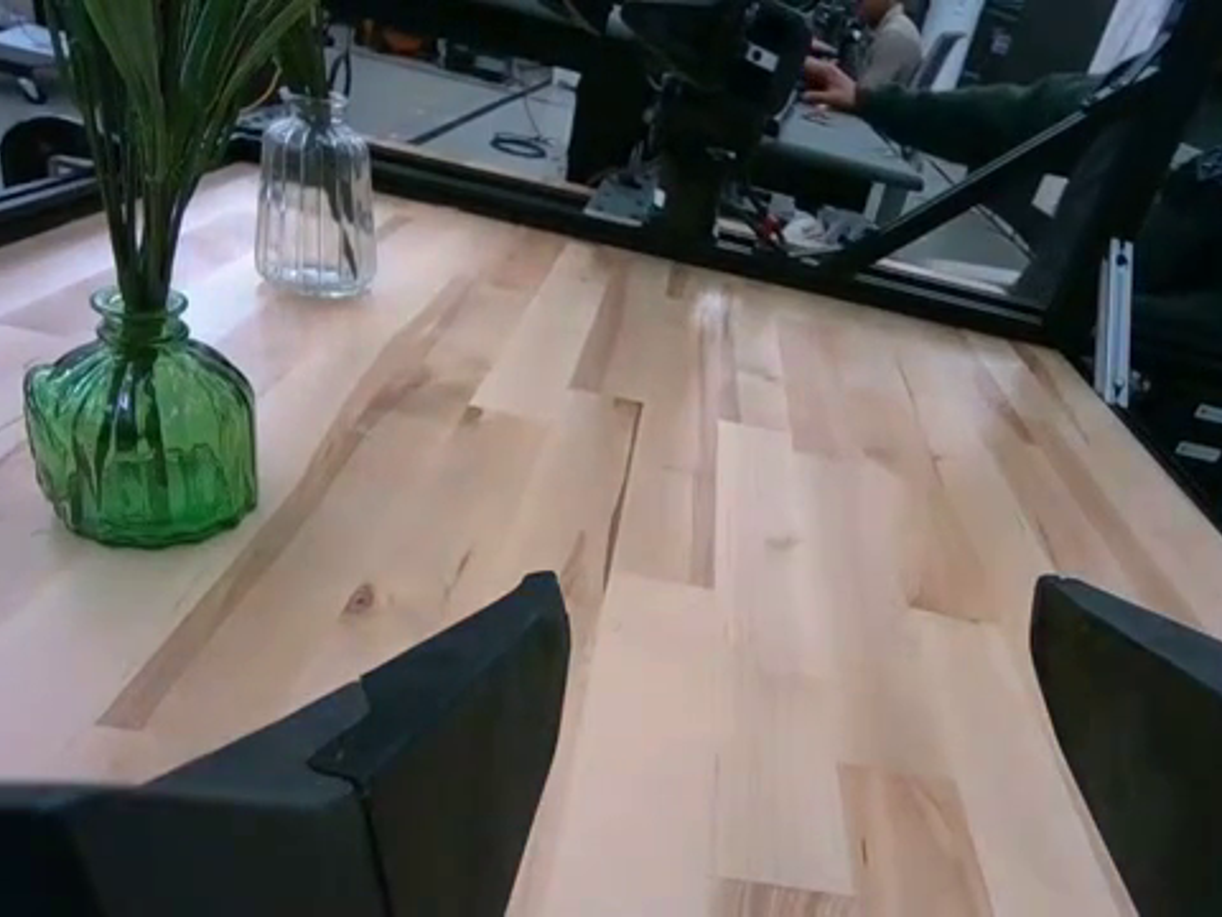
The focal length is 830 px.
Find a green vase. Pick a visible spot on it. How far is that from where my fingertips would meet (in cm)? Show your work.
Where the fingertips would meet: pixel (806, 610), depth ≈ 11.0 cm
Green vase: pixel (138, 406), depth ≈ 27.9 cm
Forward = object depth − fingertip depth = 27.9 − 11.0 = 16.9 cm
Right of the fingertips ≈ -21.2 cm
Down from the fingertips ≈ -3.9 cm
Total distance = √(forward² + right² + down²) = √(16.9² + (-21.2)² + (-3.9)²) = 27.4 cm
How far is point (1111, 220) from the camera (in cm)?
70.4
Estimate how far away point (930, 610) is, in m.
0.37
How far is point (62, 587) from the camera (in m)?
0.27
